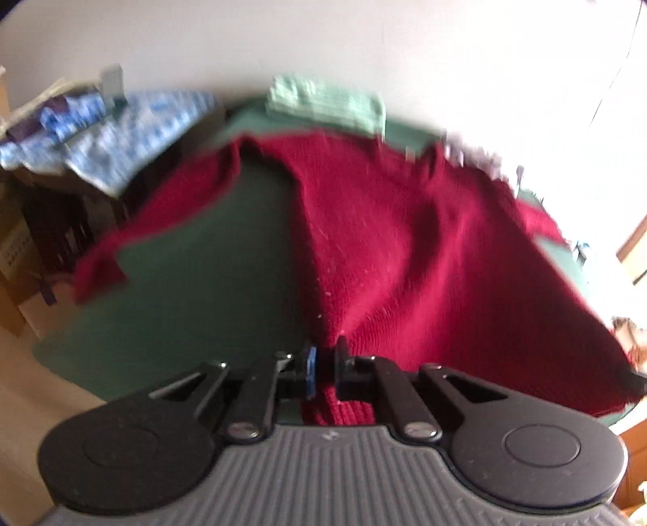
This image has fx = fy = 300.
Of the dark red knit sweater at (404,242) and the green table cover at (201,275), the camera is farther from the dark red knit sweater.
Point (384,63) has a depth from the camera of 663mm.
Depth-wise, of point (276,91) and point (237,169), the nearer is point (237,169).
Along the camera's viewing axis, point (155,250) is 285mm out.
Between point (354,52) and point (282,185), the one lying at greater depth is point (354,52).
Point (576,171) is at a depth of 790mm.
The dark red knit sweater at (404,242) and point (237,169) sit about 246mm from each other.
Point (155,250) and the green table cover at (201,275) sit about 67mm from each other.
